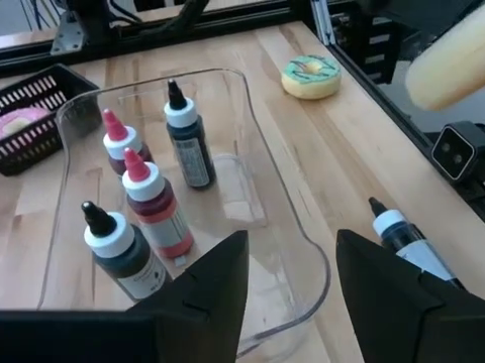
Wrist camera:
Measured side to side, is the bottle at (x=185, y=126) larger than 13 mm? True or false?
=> true
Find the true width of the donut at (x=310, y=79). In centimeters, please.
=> The donut at (x=310, y=79): about 7.9 cm.
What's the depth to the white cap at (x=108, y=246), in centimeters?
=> 20.6 cm.
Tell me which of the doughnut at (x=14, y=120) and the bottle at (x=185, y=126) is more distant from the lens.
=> It's the doughnut.
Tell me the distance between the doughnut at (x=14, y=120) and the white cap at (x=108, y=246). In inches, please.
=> About 12.5 in, straight-line.
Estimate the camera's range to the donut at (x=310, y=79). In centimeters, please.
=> 43.4 cm.
